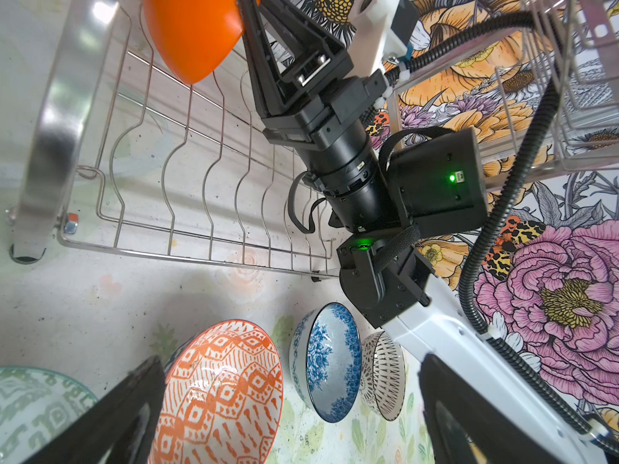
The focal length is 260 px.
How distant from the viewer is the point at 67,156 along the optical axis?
8.2 centimetres

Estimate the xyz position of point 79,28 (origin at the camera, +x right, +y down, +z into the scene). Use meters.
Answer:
(-0.075, -0.062, 0.078)

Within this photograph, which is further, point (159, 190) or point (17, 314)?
point (159, 190)

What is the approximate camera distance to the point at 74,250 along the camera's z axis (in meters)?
0.180

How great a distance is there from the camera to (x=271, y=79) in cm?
16.5

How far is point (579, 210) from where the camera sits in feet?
2.035

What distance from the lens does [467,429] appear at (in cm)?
7.6

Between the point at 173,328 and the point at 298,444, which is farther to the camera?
the point at 298,444

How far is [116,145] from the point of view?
21.1 cm

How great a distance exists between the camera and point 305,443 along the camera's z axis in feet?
1.086

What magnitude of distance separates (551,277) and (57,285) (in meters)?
0.859

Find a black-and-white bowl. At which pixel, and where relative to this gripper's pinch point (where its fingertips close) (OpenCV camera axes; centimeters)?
[383,373], offset (12.9, 17.4, 35.9)

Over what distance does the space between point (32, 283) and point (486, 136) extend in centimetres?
87.3

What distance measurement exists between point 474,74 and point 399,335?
50.5cm

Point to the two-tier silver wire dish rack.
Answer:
[52, 140]

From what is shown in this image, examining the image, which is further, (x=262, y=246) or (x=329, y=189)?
(x=262, y=246)

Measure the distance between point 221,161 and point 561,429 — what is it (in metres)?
0.392

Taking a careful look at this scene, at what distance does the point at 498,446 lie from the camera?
0.066 metres

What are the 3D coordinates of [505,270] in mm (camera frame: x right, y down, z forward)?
(486, 88, 685)
